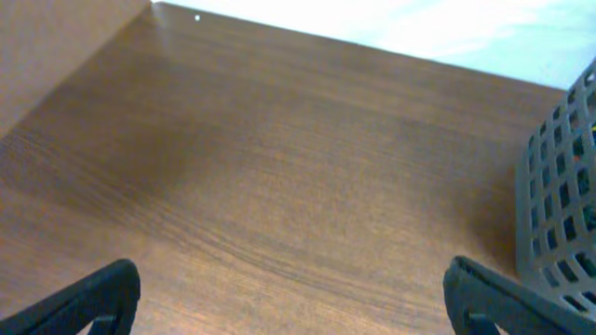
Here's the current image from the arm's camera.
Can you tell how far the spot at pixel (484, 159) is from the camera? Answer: ~15.9 inches.
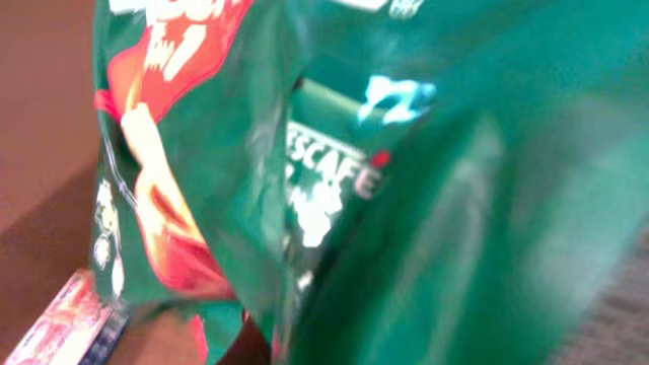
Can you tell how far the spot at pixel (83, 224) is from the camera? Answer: ~21.0 inches.
